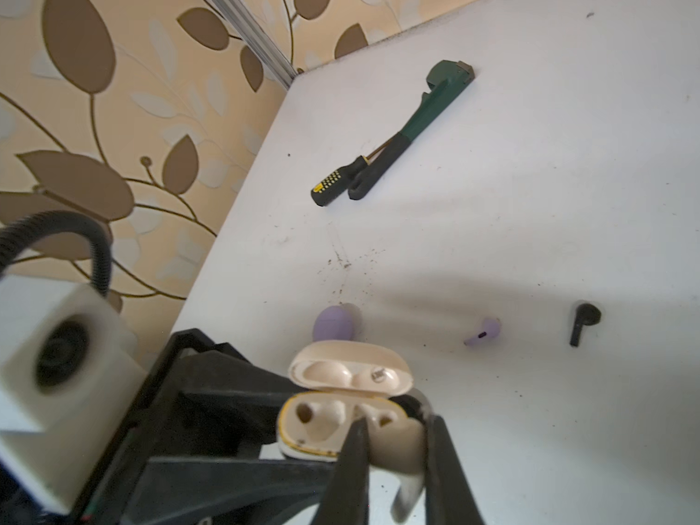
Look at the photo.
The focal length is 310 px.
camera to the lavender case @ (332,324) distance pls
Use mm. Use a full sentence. The z-distance from the camera to the lavender case @ (332,324) is 340 millimeters.
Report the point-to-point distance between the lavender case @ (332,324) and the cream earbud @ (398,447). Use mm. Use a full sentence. The real-world distance between the lavender case @ (332,324) and the cream earbud @ (398,447) is approximately 258 millimeters.
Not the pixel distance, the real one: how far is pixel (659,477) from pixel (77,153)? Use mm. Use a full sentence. The vector from pixel (659,477) to pixel (77,153) has a length of 761 millimeters.
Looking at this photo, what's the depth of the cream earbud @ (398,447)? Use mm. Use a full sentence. The depth at the cream earbud @ (398,447) is 85 millimeters.
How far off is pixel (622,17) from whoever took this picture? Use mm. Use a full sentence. Seen from the camera, pixel (622,17) lies at a depth of 299 millimeters.
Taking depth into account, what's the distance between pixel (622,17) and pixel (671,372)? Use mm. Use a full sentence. The actual distance between pixel (622,17) and pixel (671,372) is close to 357 millimeters.
